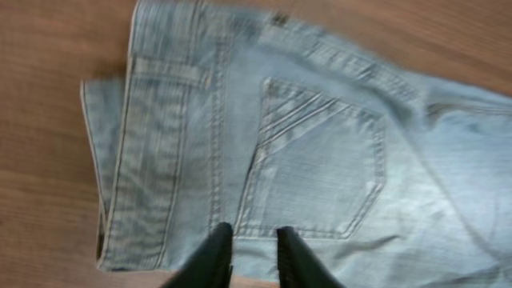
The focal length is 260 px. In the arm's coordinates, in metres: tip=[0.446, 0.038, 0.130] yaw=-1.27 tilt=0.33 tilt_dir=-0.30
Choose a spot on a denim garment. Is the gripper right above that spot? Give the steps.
Denim garment: at (264, 131)
Where the gripper would land: (226, 153)
Offset right in the picture ≈ 0.034 m
Offset up in the picture ≈ 0.019 m
Picture right, in the arm's axes = (cos(yaw), sin(yaw)) = (cos(-1.27), sin(-1.27)) = (0.296, -0.955)
Picture up, in the arm's axes = (-sin(yaw), cos(yaw)) = (0.955, 0.296)
Move = offset right · picture right + offset up · picture up = 0.034 · (0.296, -0.955) + 0.019 · (0.955, 0.296) = (0.028, -0.027) m
New position = tip + move = (0.446, 0.038) + (0.028, -0.027) = (0.474, 0.011) m
Distance to move = √(0.028² + (-0.027)²) = 0.039 m
Lined up (within 0.02 m)? 0.039 ≥ 0.02, so no
